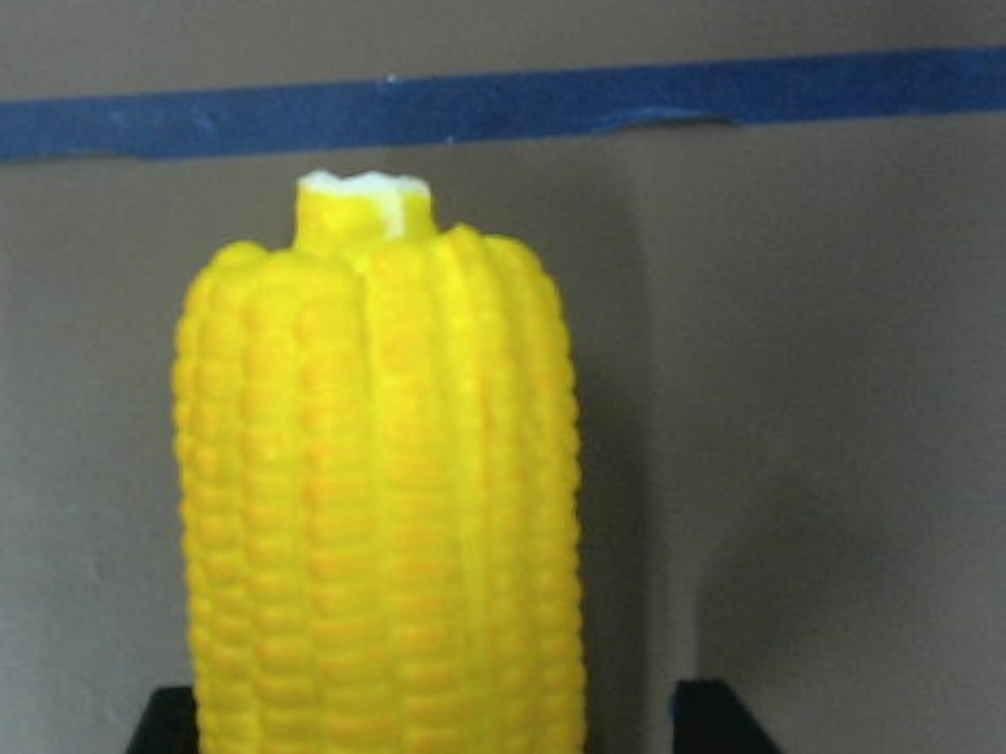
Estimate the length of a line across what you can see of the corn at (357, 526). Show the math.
Physical span ≈ 4.9 cm
Opposite edges: (182, 530), (578, 522)
Span in pixels = sqrt((578 - 182)^2 + (530 - 522)^2) = 396 px
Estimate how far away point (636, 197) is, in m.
0.151
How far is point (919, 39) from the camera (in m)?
0.150
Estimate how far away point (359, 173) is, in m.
0.149
